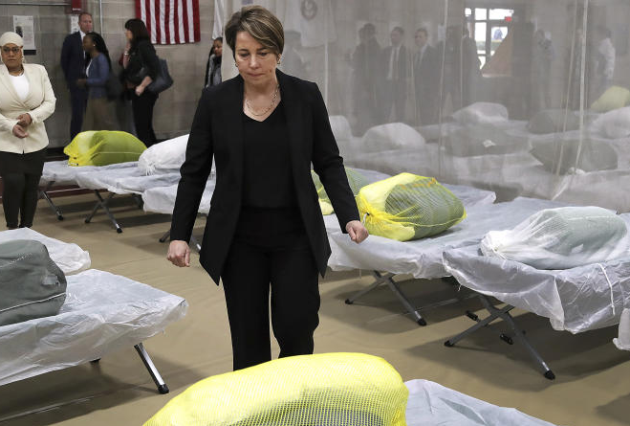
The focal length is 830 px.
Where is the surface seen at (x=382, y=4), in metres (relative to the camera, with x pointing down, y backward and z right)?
(-1.40, -5.56, 0.46)

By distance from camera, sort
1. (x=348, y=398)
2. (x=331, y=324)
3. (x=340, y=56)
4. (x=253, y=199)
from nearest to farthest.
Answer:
(x=348, y=398) < (x=253, y=199) < (x=331, y=324) < (x=340, y=56)

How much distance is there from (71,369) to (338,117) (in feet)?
10.4

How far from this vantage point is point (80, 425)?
285 centimetres

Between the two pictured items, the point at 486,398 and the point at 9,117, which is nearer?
the point at 486,398

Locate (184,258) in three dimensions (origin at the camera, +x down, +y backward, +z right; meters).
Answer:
(0.12, -2.19, -0.34)

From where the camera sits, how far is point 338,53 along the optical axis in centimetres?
589

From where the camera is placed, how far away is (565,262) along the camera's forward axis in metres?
3.15

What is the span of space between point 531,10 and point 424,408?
325 centimetres

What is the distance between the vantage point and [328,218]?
4.28 meters

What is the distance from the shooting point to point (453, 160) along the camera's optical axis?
5347 mm

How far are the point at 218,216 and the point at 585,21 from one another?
305 centimetres

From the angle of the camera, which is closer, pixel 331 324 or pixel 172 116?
pixel 331 324

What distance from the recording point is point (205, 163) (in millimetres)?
2253

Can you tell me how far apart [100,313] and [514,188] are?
294 centimetres

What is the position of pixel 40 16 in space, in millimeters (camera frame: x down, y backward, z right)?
(-2136, -9135, -2988)

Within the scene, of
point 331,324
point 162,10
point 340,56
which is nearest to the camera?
point 331,324

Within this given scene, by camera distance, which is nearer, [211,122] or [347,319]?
[211,122]

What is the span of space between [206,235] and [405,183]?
6.13 ft

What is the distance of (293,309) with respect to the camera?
2.23 metres

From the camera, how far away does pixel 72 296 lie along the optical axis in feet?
10.1

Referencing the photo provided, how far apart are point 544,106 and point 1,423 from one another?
332cm

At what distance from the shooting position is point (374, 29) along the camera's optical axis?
5655mm
